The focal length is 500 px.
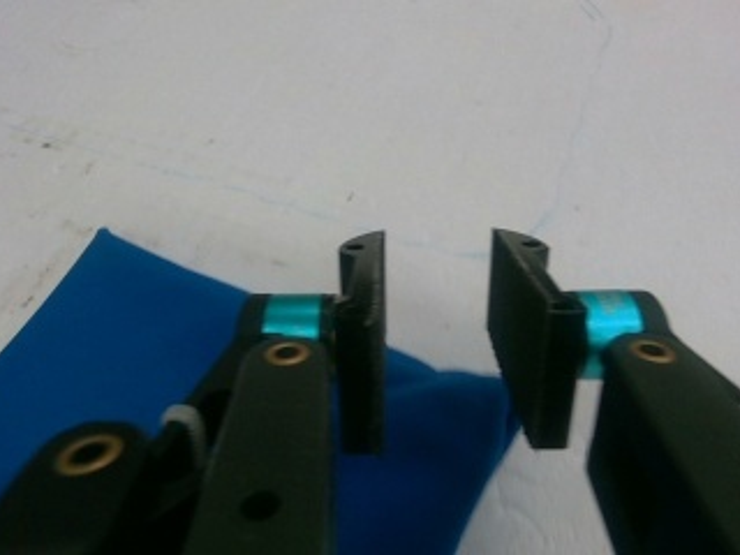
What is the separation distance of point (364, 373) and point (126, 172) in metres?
0.191

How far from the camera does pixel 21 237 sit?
21.3 centimetres

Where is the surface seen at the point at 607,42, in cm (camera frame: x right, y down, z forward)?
(11.3, -11.2, 23.4)

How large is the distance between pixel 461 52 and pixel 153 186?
0.514 feet

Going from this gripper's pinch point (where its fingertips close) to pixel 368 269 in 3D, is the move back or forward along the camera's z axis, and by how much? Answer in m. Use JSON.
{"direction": "back", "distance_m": 0.020}

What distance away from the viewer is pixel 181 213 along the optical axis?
20.8cm

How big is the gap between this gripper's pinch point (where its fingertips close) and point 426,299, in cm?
6.1

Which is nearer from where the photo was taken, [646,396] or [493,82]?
[646,396]

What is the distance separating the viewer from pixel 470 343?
0.162 metres

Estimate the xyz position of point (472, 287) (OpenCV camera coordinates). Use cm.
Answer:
(3.6, 0.4, 17.3)

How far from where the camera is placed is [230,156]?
0.223 m

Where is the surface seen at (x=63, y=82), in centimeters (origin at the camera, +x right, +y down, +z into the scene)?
(-16.2, -10.4, 27.1)

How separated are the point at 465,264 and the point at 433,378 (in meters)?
0.047

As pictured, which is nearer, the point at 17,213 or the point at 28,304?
the point at 28,304

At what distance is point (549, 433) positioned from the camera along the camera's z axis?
86 mm

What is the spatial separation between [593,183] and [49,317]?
0.683 ft

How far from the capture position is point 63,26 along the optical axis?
0.993 feet

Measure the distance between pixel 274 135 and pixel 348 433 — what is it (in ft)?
0.568

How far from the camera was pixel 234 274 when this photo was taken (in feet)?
0.619

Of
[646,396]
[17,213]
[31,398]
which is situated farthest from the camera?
[17,213]

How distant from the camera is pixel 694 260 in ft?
0.550

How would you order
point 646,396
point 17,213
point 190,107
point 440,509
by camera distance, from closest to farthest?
1. point 646,396
2. point 440,509
3. point 17,213
4. point 190,107

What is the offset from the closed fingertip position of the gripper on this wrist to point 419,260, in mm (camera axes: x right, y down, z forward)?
(5, -13, 70)

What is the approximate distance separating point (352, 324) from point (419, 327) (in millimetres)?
90

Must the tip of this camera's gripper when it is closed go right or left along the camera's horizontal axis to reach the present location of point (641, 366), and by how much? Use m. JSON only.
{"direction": "right", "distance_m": 0.025}

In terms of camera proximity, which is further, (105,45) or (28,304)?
(105,45)

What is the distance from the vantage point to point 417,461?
13.2 cm
